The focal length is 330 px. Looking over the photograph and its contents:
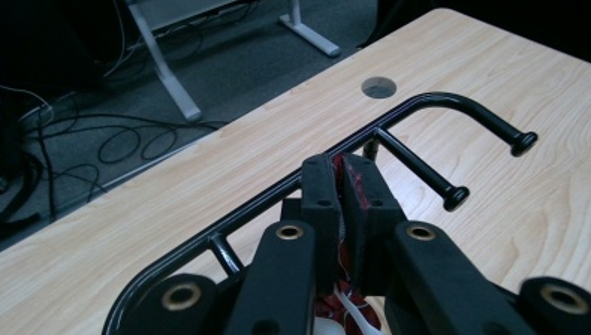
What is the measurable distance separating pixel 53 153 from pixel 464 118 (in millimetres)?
1547

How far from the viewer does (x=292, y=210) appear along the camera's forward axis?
91 millimetres

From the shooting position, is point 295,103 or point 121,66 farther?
point 121,66

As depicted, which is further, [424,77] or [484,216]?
[424,77]

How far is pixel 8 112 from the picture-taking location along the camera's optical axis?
1414 millimetres

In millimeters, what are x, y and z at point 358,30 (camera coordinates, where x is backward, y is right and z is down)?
(-1726, 339, -737)

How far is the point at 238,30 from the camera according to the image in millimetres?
1819

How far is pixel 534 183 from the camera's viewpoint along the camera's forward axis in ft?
1.11

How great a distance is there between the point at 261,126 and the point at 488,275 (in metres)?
0.30

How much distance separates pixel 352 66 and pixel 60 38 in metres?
1.22

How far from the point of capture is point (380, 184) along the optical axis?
0.09 metres

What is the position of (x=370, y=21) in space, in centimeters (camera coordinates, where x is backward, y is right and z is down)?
(-177.1, 41.4, -80.8)

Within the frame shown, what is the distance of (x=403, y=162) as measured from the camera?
14.7 cm

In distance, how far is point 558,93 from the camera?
41.6cm

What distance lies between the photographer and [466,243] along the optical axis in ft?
1.01

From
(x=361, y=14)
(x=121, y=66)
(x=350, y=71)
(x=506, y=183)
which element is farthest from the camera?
(x=361, y=14)

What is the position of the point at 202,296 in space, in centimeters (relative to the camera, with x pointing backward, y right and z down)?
(-5.7, -1.6, 2.2)

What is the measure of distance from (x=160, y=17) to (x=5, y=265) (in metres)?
1.33

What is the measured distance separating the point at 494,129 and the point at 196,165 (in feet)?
1.09

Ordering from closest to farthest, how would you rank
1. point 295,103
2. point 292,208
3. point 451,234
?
point 292,208, point 451,234, point 295,103

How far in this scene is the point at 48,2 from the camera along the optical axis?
3.559ft

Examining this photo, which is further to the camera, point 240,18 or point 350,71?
point 240,18

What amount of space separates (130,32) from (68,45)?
1.613 ft
